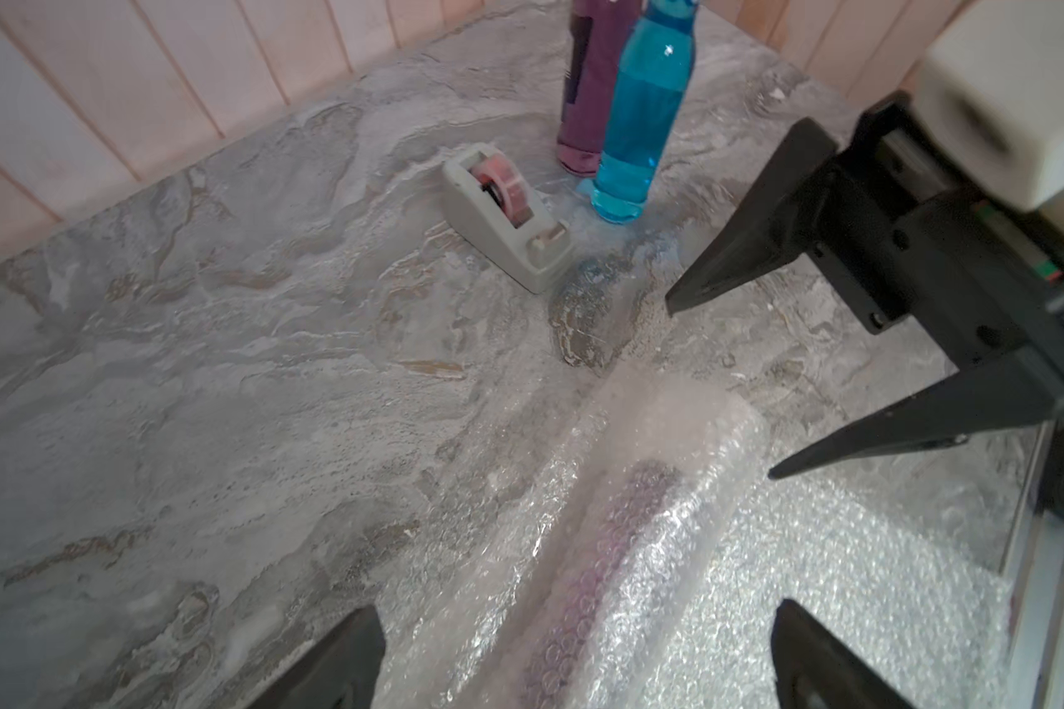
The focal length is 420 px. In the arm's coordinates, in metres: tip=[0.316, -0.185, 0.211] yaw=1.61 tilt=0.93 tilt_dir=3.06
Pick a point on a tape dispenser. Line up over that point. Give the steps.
Tape dispenser: pixel (505, 214)
Going straight down, the gripper lands at: (527, 608)
Offset right in the image ≈ -0.032 m
Offset up in the image ≈ 0.257 m
Image right, in the arm's axes = (cos(yaw), sin(yaw)) = (cos(1.61), sin(1.61)) = (-0.039, 0.999)
Image up, in the arm's axes = (-sin(yaw), cos(yaw)) = (-0.999, -0.039)
Move = offset right · image right + offset up · image up = -0.032 · (-0.039, 0.999) + 0.257 · (-0.999, -0.039) = (-0.255, -0.042) m
Target = tip + move = (0.316, -0.185) + (-0.255, -0.042) = (0.061, -0.227) m
Length of the move = √((-0.255)² + (-0.042)²) = 0.258 m
Already lined up (within 0.02 m)? 0.258 ≥ 0.02, so no
